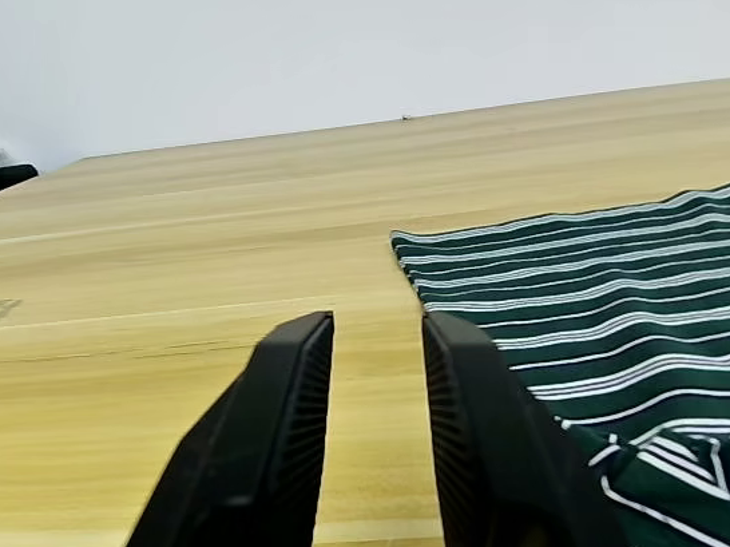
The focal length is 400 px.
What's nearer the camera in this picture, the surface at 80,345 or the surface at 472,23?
surface at 80,345
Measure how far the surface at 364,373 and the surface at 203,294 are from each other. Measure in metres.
0.149
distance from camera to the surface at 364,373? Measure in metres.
0.206
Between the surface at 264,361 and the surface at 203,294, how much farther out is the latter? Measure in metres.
0.220
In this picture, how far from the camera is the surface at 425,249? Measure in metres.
0.306
